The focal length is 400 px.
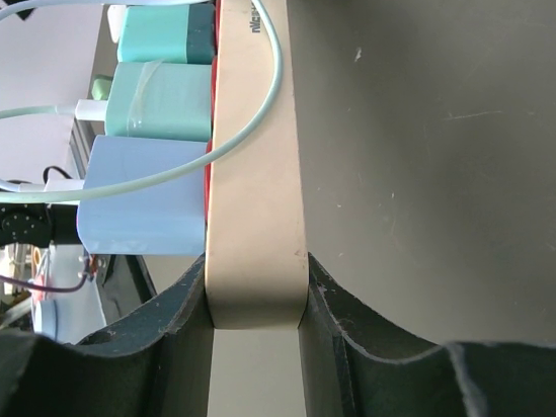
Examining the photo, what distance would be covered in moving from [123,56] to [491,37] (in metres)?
0.155

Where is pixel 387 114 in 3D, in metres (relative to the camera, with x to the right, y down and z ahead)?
(0.054, -0.046, 0.197)

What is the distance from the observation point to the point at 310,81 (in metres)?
0.241

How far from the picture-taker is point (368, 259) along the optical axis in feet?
0.669

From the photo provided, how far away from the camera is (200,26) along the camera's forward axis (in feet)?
0.592

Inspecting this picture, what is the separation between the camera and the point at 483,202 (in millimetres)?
160

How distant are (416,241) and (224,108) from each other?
0.106 meters

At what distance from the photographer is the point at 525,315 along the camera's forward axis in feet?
0.481

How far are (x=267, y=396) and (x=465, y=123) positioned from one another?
0.685ft

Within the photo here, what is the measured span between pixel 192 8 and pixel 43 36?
0.652 m

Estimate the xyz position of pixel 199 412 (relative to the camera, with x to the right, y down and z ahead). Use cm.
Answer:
(-2.1, 5.4, 10.5)

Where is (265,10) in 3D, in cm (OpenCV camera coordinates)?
(-0.5, -8.1, 16.1)

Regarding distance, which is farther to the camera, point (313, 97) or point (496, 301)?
point (313, 97)

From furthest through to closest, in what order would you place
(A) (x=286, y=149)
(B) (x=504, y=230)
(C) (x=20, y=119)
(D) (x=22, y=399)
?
(C) (x=20, y=119), (B) (x=504, y=230), (A) (x=286, y=149), (D) (x=22, y=399)

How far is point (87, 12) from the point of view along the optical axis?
27.07 inches

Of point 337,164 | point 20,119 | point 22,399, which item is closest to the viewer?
point 22,399

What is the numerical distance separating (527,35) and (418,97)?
0.047 metres

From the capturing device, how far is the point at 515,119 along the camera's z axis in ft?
0.495

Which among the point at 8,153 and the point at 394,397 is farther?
the point at 8,153

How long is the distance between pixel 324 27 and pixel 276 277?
0.177 m

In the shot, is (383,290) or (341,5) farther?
(341,5)

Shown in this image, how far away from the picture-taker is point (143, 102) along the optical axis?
6.25 inches

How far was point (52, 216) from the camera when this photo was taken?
1.785 feet
